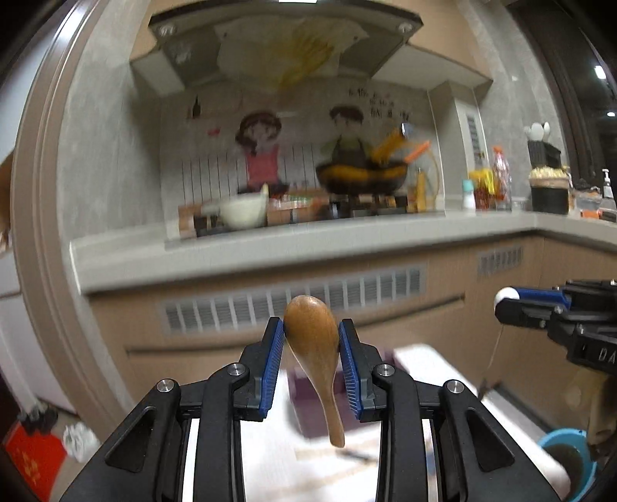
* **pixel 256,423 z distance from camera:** 36.0 cm
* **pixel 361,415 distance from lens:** 6.5 cm
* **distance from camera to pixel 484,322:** 58.9 cm
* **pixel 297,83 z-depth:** 86.0 cm
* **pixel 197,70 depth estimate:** 65.7 cm
